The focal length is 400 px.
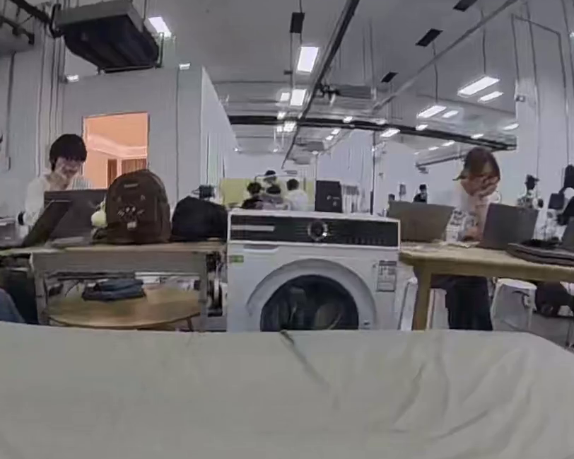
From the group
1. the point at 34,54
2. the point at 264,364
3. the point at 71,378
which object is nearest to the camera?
the point at 71,378

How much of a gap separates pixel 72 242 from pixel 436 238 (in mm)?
1489

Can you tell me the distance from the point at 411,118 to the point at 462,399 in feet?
27.339

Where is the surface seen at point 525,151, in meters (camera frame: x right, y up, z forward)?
(4.011, 1.460, 6.091)

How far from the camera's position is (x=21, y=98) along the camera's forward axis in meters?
5.034

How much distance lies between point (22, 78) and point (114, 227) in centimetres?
555.4

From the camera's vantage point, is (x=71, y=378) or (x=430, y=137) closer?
(x=71, y=378)

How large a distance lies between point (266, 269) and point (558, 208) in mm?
3720

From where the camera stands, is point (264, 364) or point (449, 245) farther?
point (449, 245)

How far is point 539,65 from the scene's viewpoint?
5749 millimetres

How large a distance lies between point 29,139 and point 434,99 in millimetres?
7518

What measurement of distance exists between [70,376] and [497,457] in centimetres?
66.9

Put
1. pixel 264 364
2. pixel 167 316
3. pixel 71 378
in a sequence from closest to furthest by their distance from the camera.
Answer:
pixel 71 378, pixel 264 364, pixel 167 316

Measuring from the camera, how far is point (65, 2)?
4.950 m

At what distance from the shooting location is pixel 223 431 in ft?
1.513

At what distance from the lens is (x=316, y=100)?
8086 millimetres

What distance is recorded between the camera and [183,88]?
596.2 cm

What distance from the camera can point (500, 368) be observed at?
715mm

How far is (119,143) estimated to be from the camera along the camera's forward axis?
6.010m

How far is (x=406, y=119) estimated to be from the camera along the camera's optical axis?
8.143m

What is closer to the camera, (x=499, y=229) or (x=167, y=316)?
(x=167, y=316)

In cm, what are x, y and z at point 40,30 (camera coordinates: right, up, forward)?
(-352.3, 324.2, 494.7)

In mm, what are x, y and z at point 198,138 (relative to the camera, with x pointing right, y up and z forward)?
(-1325, 1425, 6058)
